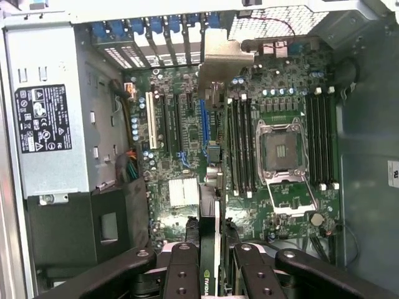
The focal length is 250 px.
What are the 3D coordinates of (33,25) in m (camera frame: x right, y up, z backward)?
(-0.159, 0.122, -0.233)

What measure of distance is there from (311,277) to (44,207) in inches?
9.81

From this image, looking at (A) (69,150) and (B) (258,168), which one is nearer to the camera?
(A) (69,150)

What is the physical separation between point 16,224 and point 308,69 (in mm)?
429

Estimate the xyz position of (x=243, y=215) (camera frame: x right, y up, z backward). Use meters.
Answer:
(0.070, -0.100, -0.391)

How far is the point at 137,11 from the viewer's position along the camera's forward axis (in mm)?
228

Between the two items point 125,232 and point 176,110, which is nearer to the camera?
point 125,232

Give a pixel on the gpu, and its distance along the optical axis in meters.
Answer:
(213,218), 0.133 meters

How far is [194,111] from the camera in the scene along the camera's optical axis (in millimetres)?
383

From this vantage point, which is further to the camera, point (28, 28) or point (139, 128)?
point (139, 128)

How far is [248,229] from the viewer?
1.286 ft

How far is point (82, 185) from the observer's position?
0.24m

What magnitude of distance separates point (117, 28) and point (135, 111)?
0.467ft

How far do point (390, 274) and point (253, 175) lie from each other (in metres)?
0.20

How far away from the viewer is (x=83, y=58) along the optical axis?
0.25 metres

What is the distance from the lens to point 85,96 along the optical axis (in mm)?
253

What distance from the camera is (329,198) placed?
0.39 metres

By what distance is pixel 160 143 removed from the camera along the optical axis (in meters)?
0.38
